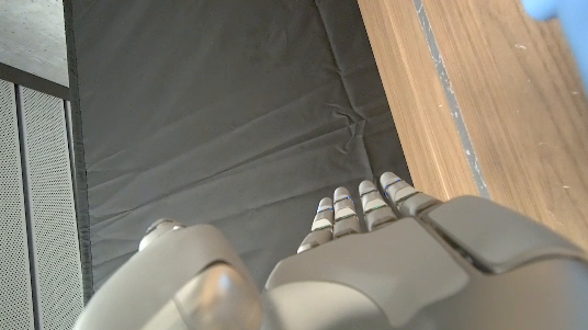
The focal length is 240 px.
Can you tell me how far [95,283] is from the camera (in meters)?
0.669

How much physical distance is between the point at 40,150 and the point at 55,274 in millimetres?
559

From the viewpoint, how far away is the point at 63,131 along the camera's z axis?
1392mm

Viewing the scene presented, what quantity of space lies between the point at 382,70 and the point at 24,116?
5.478 feet

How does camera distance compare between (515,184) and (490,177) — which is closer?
(515,184)

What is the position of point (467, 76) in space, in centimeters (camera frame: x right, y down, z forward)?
(15.4, -7.2, 20.7)

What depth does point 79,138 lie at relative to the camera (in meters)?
0.765

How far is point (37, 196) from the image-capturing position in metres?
1.240

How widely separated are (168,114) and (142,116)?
3.43 inches

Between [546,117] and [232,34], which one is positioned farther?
[232,34]

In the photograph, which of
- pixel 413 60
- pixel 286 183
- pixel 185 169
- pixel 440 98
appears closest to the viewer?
pixel 440 98

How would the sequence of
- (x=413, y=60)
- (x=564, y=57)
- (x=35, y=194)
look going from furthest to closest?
(x=35, y=194), (x=413, y=60), (x=564, y=57)

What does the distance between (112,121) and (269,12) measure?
20.74 inches

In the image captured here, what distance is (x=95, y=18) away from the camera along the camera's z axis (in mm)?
824

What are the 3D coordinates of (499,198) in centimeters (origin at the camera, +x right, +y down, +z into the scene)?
(18.4, 2.8, 20.5)

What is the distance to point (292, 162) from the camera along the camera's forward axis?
22.17 inches

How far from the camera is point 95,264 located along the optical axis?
2.223 ft

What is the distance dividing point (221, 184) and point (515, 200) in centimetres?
55.2

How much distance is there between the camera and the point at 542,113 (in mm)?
140

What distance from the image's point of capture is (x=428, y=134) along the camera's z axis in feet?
1.096

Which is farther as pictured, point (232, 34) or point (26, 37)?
point (26, 37)

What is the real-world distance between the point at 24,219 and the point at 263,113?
1.320m

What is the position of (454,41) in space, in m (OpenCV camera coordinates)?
(0.146, -0.103, 0.215)
